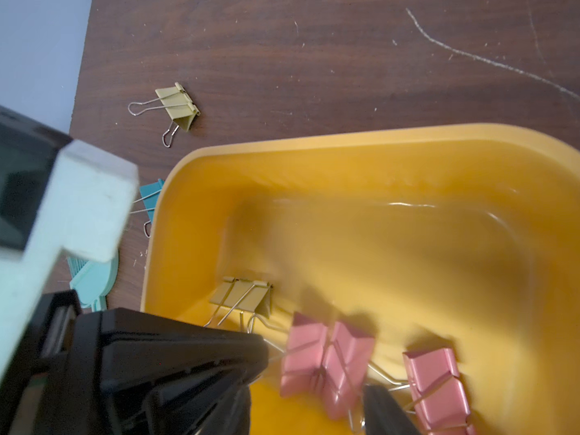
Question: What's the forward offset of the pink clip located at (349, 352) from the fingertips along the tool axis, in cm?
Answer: around 6.3 cm

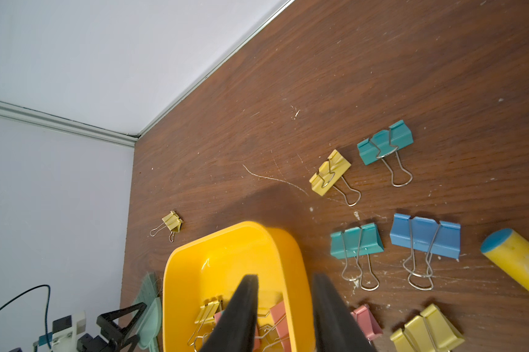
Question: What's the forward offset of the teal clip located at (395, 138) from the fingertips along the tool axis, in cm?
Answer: around 13.9 cm

